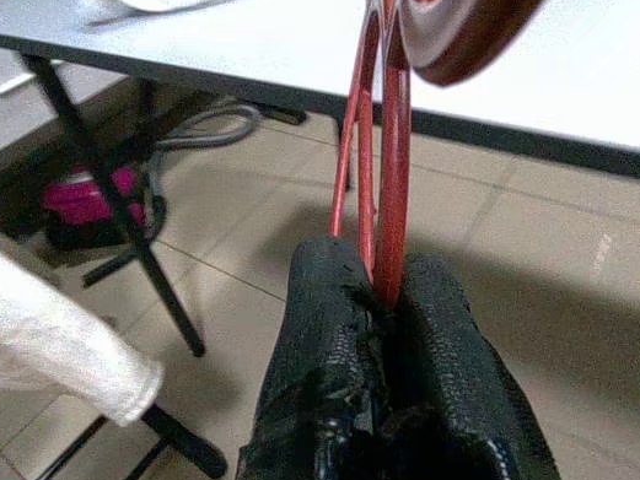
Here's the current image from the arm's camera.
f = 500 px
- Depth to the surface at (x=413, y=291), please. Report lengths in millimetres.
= 73
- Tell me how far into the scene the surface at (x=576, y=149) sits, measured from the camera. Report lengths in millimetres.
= 202
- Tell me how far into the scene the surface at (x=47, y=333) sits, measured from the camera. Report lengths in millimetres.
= 418
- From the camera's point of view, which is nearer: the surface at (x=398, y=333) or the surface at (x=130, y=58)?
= surface at (x=398, y=333)
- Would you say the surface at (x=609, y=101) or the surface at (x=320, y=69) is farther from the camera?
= surface at (x=320, y=69)
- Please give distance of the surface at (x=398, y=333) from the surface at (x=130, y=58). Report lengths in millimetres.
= 349
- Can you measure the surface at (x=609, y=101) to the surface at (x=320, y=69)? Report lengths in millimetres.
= 150
